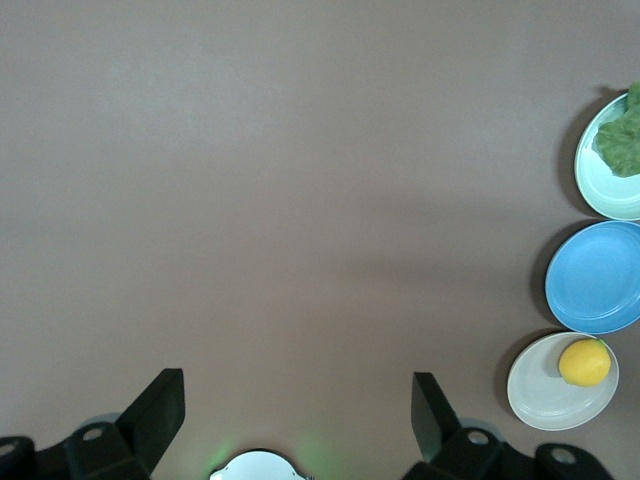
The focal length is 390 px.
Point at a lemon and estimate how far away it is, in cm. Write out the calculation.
Position in the image: (585, 360)
Edges: (577, 341), (592, 385)
Size in pixels = √((592 - 577)² + (385 - 341)²) = 46 px
Physical size ≈ 7.3 cm
Distance from the camera = focal length · physical size / size in pixels = 390 · 7.3 / 46 = 61.9 cm
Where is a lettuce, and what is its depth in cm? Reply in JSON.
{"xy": [616, 139], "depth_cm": 58.6}
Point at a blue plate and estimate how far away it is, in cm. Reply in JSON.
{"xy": [592, 287], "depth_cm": 64.3}
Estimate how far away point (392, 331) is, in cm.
66.6
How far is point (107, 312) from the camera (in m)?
0.644
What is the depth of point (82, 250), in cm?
61.7
